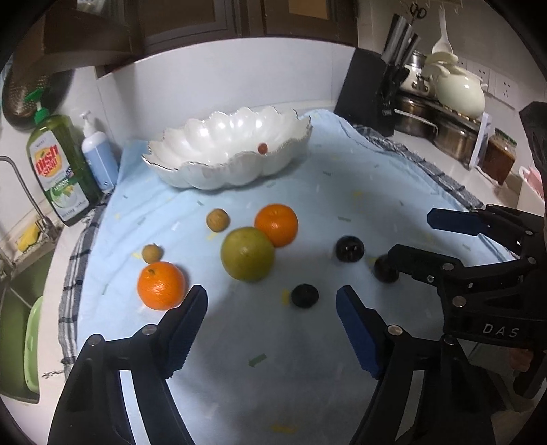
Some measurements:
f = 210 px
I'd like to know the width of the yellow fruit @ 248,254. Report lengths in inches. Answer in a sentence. The real-world width of the yellow fruit @ 248,254 is close to 1.8 inches.
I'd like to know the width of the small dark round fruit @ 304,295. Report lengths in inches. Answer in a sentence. The real-world width of the small dark round fruit @ 304,295 is close to 0.8 inches.
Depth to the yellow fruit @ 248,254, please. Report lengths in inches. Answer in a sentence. The distance between the lens and the yellow fruit @ 248,254 is 6.6 inches.
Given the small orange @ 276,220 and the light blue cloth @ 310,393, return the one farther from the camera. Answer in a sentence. Seen from the camera, of the small orange @ 276,220 and the light blue cloth @ 310,393 the further one is the small orange.
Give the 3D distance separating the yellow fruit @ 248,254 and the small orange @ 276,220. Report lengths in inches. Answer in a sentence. The real-world distance between the yellow fruit @ 248,254 and the small orange @ 276,220 is approximately 1.9 inches.
